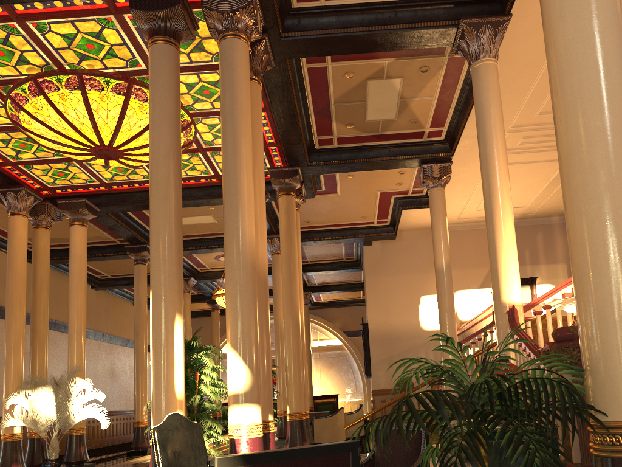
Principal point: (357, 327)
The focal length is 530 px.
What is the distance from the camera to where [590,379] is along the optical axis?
7.52 feet

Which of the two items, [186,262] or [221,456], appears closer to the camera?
[221,456]

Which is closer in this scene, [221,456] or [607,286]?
[221,456]

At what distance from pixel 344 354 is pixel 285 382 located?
42.7 ft

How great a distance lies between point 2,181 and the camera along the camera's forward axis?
35.6ft

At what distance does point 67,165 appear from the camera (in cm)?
1065

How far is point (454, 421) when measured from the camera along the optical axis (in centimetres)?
426

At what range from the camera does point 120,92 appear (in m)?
8.05

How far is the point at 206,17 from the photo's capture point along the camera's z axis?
20.1ft

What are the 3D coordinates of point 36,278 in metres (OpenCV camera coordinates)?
(-6.92, -1.07, 11.52)

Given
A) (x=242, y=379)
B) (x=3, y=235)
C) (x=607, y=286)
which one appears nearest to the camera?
(x=607, y=286)

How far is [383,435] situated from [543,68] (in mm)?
8673

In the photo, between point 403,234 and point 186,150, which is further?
point 403,234

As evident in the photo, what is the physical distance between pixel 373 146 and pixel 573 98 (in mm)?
8822

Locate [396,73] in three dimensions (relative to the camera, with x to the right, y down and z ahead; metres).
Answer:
(0.64, -4.07, 8.45)

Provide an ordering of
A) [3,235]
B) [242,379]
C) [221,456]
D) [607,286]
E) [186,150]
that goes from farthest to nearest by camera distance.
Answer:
[3,235]
[186,150]
[242,379]
[607,286]
[221,456]

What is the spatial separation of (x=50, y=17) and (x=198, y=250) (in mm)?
9481

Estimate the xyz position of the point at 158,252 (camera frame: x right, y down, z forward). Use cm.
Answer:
(-214, -83, 577)

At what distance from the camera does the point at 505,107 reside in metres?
9.93

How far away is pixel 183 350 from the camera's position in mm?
5797

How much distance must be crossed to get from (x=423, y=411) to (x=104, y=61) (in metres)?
7.82

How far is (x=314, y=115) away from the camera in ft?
31.3

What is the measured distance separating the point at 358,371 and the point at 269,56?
21.1 m
